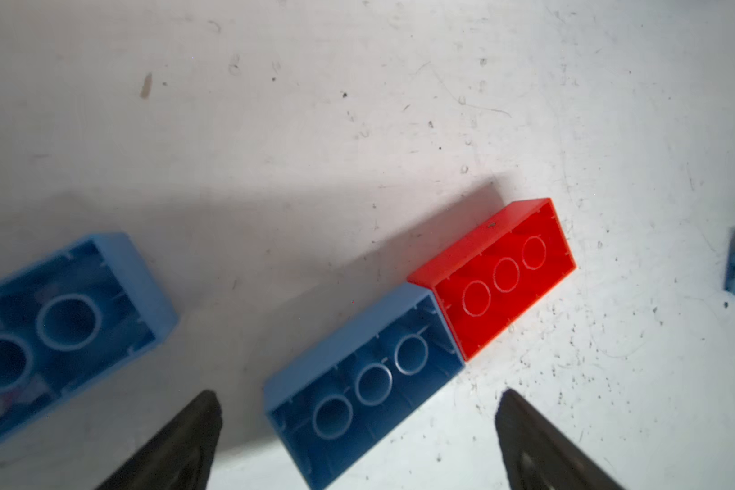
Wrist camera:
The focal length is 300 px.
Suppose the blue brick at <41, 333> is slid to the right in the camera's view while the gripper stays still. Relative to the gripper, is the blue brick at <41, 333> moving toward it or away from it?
toward it
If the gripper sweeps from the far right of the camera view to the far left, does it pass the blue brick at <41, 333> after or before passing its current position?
after
